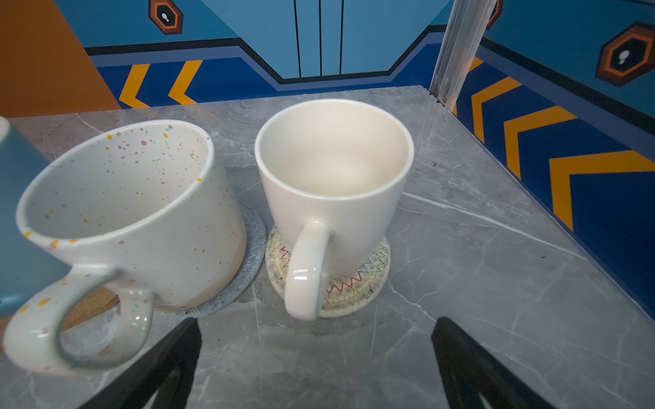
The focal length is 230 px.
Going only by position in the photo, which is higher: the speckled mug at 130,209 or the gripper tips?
The speckled mug at 130,209 is higher in the photo.
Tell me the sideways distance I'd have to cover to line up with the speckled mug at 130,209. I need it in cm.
Should be 13.5 cm to the left.
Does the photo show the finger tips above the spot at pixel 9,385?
Yes.
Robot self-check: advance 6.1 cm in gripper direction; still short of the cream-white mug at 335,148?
Yes
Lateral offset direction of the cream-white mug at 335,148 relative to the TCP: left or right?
Pretty sure it's right.
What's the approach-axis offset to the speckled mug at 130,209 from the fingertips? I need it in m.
Around 0.086 m forward.
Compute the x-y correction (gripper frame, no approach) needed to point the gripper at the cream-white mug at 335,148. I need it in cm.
Move the gripper 1.3 cm to the right and 4.3 cm up.
